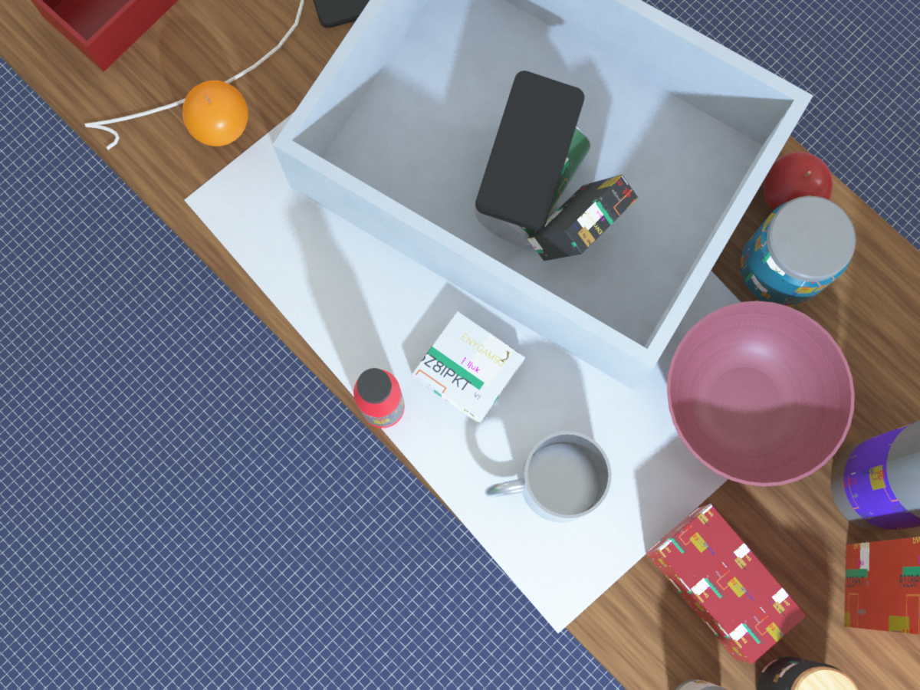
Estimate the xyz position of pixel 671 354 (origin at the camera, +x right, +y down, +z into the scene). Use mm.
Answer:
(208, 9, 1190)

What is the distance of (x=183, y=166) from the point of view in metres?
1.23

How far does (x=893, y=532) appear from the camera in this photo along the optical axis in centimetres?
115.7

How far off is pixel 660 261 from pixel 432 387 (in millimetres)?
262

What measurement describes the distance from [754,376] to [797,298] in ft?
0.28

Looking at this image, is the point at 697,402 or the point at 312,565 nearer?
the point at 697,402

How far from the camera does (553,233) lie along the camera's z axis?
111.8 centimetres

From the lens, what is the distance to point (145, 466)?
1970mm

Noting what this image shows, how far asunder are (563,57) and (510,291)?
0.29 m

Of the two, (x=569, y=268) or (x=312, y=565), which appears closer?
(x=569, y=268)

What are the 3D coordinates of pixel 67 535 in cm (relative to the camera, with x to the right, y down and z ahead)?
(-63.2, 30.7, 194.8)

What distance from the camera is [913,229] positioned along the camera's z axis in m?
2.05

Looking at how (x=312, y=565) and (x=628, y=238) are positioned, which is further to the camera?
(x=312, y=565)

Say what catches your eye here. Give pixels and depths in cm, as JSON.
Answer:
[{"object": "box", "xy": [468, 366], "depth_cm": 116.1}, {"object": "mug", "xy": [561, 478], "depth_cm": 116.2}]

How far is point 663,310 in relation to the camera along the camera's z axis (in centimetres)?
119.5

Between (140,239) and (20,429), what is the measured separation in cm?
37.1

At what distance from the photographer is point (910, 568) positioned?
3.229 feet

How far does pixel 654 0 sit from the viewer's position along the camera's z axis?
6.999 ft
